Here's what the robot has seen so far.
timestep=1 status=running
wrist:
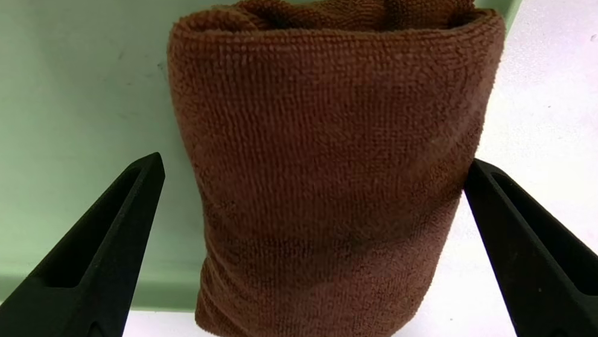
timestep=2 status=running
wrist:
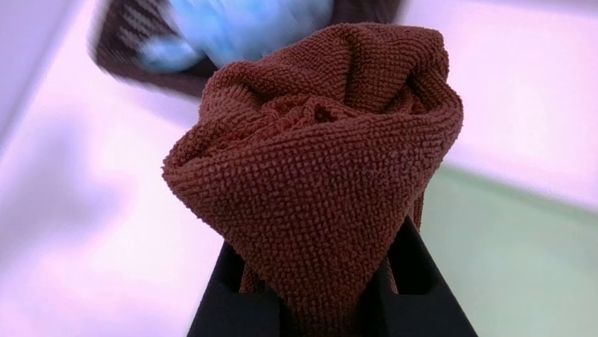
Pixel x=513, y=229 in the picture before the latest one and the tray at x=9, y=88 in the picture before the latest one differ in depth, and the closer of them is pixel x=513, y=229 in the picture before the latest one.
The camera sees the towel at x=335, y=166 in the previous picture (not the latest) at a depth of 3.6 inches.
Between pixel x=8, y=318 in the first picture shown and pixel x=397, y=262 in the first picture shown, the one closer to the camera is pixel x=8, y=318 in the first picture shown.
